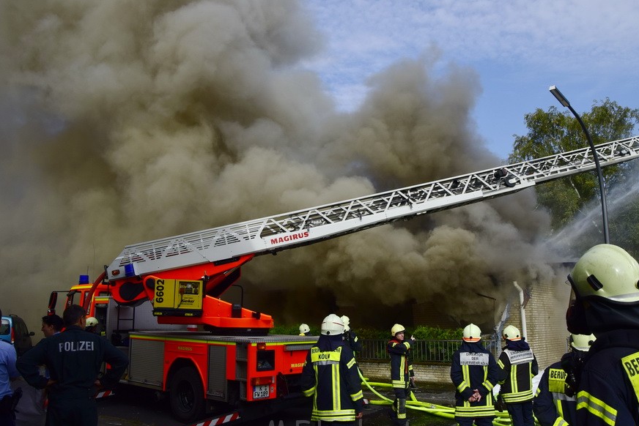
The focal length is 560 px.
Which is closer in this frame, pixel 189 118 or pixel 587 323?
pixel 587 323

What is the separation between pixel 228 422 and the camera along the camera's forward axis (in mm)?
7534

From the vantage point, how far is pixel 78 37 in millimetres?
15668

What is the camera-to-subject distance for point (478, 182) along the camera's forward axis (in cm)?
1182

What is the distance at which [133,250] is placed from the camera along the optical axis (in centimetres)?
995

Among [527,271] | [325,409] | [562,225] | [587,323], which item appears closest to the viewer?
[587,323]

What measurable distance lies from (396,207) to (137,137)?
8303 mm

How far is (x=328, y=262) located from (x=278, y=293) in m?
3.80

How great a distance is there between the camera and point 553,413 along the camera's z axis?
365 cm

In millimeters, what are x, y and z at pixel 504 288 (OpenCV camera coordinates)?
(4613, 1872, 13718)

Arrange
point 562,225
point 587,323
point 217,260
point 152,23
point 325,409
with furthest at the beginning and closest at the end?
point 562,225, point 152,23, point 217,260, point 325,409, point 587,323

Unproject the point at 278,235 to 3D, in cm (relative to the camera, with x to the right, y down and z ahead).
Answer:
(-74, 40, 1004)

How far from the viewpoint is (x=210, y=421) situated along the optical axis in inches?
293

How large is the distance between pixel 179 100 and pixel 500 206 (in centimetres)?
934

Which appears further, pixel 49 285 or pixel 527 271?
pixel 49 285

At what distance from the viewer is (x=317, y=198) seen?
14397mm

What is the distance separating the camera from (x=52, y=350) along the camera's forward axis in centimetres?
448

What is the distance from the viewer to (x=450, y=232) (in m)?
13.5

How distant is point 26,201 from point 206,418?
12.7 metres

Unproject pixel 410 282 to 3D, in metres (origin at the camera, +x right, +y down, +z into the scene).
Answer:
(2.26, 1.73, 13.72)

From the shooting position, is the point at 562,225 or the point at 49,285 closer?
the point at 49,285

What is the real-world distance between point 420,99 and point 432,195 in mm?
4899

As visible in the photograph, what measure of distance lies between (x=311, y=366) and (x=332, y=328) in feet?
1.39
